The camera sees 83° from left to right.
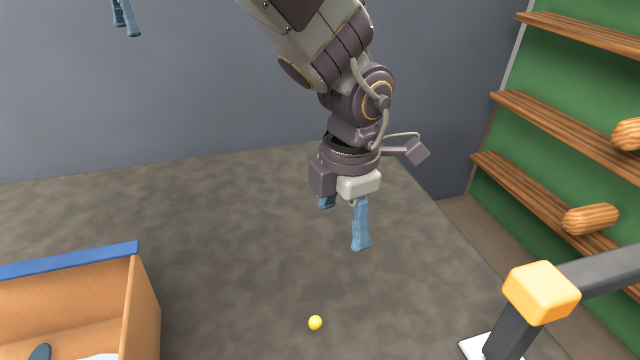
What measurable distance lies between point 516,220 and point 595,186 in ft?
1.572

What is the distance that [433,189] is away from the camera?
2.106m

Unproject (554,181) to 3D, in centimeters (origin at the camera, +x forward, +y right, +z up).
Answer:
(165.1, 107.2, -0.7)

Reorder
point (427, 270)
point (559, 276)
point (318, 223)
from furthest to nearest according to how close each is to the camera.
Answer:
1. point (318, 223)
2. point (427, 270)
3. point (559, 276)

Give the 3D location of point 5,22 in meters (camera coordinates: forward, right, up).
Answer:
(1.070, -0.933, 0.467)

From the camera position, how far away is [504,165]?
184.8 centimetres

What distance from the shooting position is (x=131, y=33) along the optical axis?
69.4cm

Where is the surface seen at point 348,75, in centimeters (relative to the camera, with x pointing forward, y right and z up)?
(32.1, 2.5, 9.3)

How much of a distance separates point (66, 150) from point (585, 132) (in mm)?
1985

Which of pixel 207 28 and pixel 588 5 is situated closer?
pixel 207 28

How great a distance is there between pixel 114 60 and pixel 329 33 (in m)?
1.209

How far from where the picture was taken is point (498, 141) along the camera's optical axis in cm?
193.7

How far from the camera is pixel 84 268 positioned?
0.584m

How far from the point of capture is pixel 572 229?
4.333ft

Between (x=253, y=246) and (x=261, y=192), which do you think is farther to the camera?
(x=261, y=192)

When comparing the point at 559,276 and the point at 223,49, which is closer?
the point at 559,276

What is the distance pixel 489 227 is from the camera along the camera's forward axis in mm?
2005

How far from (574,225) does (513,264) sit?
549 mm

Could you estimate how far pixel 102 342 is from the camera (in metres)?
0.638

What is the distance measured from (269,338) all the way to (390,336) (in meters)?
0.224

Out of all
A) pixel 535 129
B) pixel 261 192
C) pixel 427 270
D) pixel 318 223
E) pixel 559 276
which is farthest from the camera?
pixel 535 129

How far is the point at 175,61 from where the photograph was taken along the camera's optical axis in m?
1.276

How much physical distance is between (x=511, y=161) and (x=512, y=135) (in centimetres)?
13.6
